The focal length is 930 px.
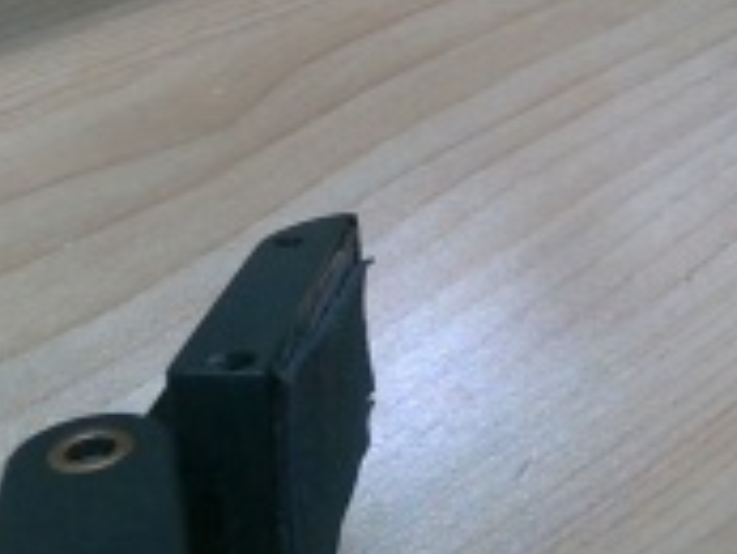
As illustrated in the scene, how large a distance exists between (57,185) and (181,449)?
9.4 cm

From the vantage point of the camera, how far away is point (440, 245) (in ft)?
0.534

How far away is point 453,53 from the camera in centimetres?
18.5

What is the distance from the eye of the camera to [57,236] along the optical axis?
15.8 cm

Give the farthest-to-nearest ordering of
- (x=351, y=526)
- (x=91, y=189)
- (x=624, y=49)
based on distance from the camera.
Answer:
(x=624, y=49) > (x=91, y=189) > (x=351, y=526)

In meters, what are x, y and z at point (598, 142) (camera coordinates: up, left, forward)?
(0.026, -0.045, 0.177)

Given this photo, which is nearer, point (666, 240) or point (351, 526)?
point (351, 526)

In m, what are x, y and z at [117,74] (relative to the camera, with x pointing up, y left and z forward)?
(0.036, 0.044, 0.175)

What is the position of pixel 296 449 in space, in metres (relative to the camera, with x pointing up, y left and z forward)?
(-0.015, 0.006, 0.083)

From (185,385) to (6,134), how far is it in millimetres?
102

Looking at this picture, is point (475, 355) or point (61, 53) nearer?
point (475, 355)

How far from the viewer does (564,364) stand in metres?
0.153

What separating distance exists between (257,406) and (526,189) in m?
0.102

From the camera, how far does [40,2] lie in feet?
0.598

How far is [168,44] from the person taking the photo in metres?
0.180

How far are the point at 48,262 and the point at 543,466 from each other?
0.084m

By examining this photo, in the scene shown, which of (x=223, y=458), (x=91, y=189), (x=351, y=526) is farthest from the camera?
(x=91, y=189)

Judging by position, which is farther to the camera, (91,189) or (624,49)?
(624,49)

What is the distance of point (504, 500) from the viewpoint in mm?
141

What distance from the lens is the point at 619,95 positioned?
0.183m

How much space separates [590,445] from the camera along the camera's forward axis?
146mm

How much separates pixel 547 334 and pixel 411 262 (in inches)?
1.05
